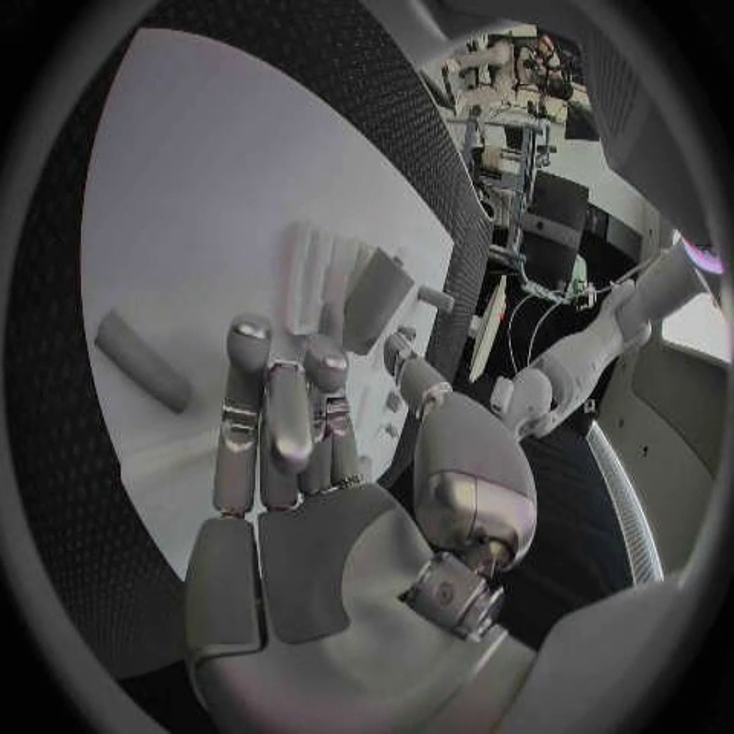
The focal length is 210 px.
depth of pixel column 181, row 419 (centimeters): 8.8
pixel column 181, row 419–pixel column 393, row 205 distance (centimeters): 20.1
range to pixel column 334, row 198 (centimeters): 11.6
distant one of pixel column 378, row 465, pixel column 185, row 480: pixel column 378, row 465
